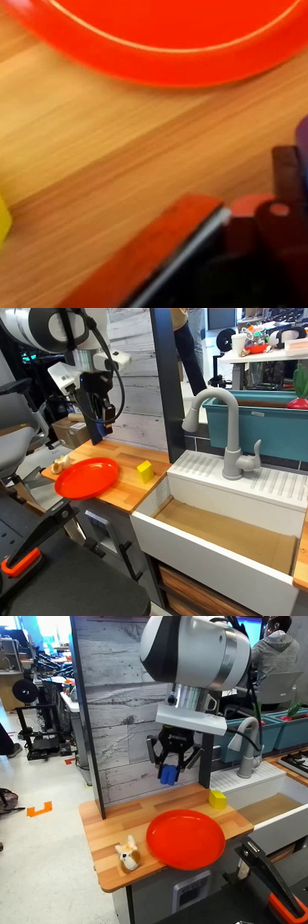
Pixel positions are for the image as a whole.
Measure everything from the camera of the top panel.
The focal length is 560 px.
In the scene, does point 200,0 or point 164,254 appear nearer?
point 164,254

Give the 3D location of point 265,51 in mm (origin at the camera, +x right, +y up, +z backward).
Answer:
(50, 47, -249)

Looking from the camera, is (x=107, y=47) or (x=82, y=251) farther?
(x=82, y=251)

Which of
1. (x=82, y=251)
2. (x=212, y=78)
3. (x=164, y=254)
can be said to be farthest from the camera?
(x=82, y=251)

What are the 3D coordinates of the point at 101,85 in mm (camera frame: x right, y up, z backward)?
(-23, 32, -265)

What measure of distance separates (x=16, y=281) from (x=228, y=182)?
0.376 feet

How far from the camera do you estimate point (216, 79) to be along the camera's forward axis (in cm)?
24.8

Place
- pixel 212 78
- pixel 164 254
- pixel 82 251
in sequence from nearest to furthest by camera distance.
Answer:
pixel 164 254, pixel 212 78, pixel 82 251

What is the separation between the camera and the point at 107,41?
253 millimetres

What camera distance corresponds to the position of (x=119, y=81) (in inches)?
10.39

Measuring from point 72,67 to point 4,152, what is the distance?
5.1 cm

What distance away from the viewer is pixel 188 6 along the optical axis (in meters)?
0.251

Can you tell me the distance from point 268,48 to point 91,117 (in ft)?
0.291

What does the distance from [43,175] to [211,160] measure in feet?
0.259

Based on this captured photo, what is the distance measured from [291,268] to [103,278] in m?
0.034

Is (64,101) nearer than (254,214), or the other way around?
(254,214)

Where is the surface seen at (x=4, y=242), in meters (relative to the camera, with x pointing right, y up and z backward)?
(-0.069, -0.042, -0.291)

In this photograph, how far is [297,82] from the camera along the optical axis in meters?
0.262

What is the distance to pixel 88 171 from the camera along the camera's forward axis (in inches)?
10.95

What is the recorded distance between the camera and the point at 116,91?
266 mm

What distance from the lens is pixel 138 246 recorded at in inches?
4.45

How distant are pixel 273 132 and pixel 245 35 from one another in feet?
0.166

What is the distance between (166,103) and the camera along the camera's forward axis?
267 millimetres
